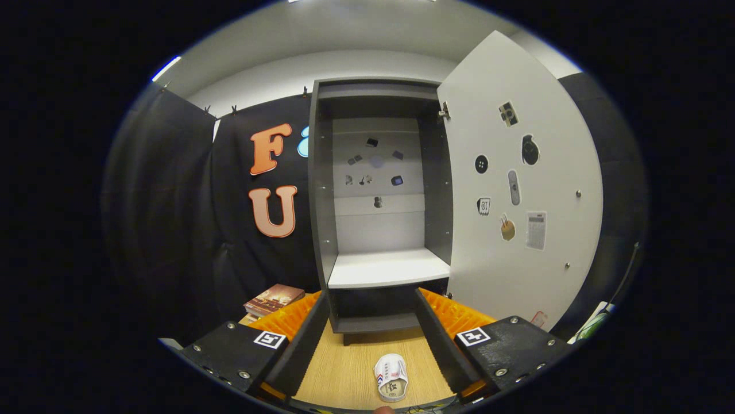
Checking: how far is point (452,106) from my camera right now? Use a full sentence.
Seen from the camera, point (452,106) lies at a depth of 369 millimeters.
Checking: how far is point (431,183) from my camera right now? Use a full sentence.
Seen from the camera, point (431,183) lies at a depth of 620 millimeters.
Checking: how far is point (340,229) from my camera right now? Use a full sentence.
Seen from the camera, point (340,229) lies at a depth of 703 millimeters.
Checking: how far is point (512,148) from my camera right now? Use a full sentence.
Seen from the camera, point (512,148) lies at a depth of 223 millimeters.
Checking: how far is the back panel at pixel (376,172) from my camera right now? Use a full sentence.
Seen from the camera, the back panel at pixel (376,172) lies at a depth of 700 millimeters.
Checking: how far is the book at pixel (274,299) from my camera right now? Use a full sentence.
Seen from the camera, the book at pixel (274,299) lies at a depth of 603 millimeters.
